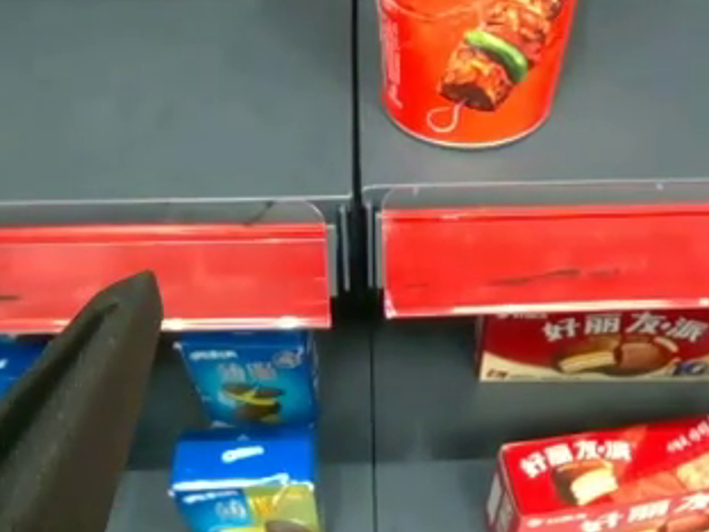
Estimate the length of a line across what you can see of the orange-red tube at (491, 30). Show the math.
Actual size ≈ 6.7 cm
Opposite edges: (382, 30), (569, 30)
Size in pixels = 569 - 382 = 187 px
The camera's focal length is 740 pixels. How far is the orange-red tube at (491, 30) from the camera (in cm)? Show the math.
Depth = focal length * actual size / size in pixels = 740 * 6.7 / 187 = 26.5 cm
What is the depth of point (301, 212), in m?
0.270
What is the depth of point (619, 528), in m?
0.554
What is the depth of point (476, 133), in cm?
28.4
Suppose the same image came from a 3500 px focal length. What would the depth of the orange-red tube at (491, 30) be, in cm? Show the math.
Depth = focal length * actual size / size in pixels = 3500 * 6.7 / 187 = 125.4 cm
